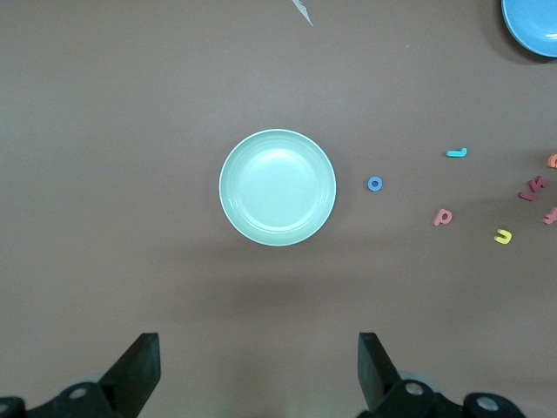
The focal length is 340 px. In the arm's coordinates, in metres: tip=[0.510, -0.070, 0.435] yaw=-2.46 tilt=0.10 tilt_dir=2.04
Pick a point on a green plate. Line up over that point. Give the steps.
Green plate: pixel (277, 187)
Where the gripper would land: (280, 203)
Gap right in the picture ~ -0.006 m
Gap up in the picture ~ 0.026 m
Picture right, in the arm's axes = (cos(yaw), sin(yaw)) = (cos(-2.46), sin(-2.46)) = (-0.777, -0.630)
Picture up, in the arm's axes = (-sin(yaw), cos(yaw)) = (0.630, -0.777)
Move = gap right * picture right + gap up * picture up = -0.006 * (-0.777, -0.630) + 0.026 * (0.630, -0.777) = (0.021, -0.016) m
Target = tip + move = (0.510, -0.070) + (0.021, -0.016) = (0.531, -0.086) m
Length of the move = sqrt(0.021**2 + (-0.016)**2) = 0.026 m
Lined up before moving (within 0.02 m)? 0.026 >= 0.02, so no
